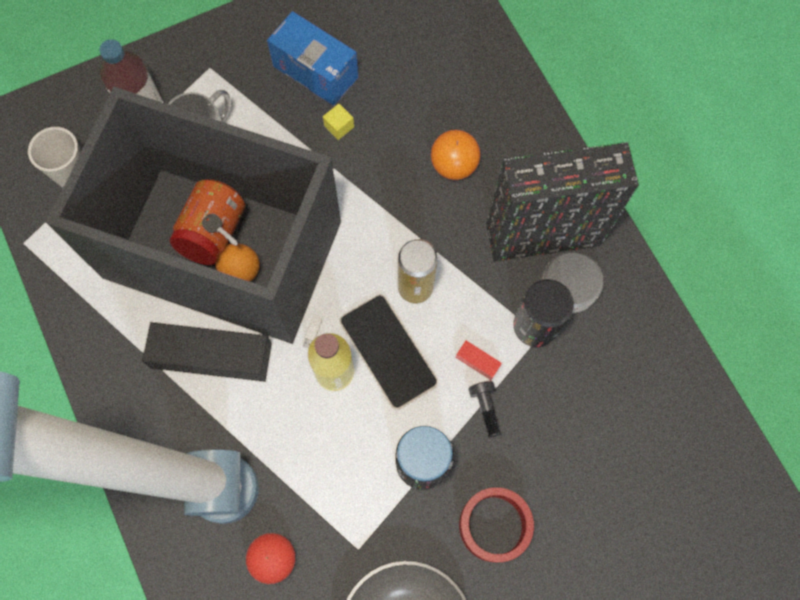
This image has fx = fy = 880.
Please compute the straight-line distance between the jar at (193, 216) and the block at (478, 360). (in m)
0.44m.
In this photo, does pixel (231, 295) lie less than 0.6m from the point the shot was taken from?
No.
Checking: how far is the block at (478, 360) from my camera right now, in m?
1.24m.
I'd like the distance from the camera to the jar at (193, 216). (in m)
1.20m.
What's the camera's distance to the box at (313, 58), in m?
1.32m.
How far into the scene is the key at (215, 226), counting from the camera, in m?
1.19m.
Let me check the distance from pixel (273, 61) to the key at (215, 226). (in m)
0.34m.
